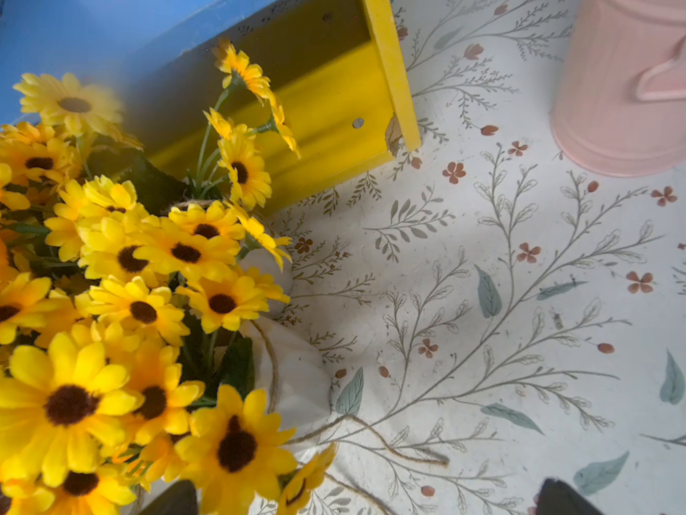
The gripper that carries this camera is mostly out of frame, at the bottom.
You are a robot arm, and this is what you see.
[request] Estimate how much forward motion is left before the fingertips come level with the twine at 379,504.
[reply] ~7.9 cm
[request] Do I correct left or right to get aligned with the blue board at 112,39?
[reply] Left
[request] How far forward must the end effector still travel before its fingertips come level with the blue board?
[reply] ~15.5 cm
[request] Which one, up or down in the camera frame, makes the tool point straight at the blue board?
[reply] Up
